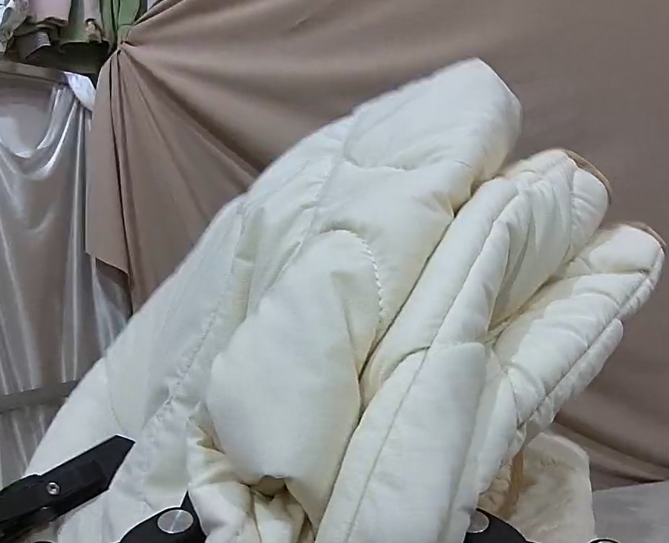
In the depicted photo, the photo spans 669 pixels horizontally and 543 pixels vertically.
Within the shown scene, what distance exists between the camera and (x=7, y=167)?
738 mm

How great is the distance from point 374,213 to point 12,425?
2.917 feet

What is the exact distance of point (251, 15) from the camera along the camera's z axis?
64.4cm

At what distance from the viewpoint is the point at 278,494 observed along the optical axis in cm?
8.5

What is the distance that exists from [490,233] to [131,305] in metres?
0.973

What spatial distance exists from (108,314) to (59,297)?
11.9 centimetres

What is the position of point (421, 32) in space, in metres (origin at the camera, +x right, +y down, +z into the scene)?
(0.113, -0.314, 0.538)

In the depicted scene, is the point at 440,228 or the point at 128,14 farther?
the point at 128,14

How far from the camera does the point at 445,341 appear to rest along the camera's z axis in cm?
8.6

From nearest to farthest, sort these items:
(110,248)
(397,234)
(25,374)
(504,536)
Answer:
(504,536)
(397,234)
(25,374)
(110,248)

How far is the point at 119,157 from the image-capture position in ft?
2.848

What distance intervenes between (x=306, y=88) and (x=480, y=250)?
1.991ft

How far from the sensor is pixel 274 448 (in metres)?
0.081

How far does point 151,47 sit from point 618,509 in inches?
43.34

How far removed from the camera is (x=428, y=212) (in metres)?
0.102

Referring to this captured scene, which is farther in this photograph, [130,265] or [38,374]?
[130,265]

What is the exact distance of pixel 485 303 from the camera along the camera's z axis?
0.091 meters

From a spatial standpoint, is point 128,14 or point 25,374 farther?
point 128,14

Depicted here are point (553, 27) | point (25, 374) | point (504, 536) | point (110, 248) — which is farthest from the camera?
point (110, 248)

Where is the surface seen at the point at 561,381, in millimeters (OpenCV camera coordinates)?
(51, 23, 92)

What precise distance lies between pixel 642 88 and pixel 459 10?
0.245 meters

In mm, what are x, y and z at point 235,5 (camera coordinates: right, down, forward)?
(-155, -440, 654)

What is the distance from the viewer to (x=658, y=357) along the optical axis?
19.21 inches
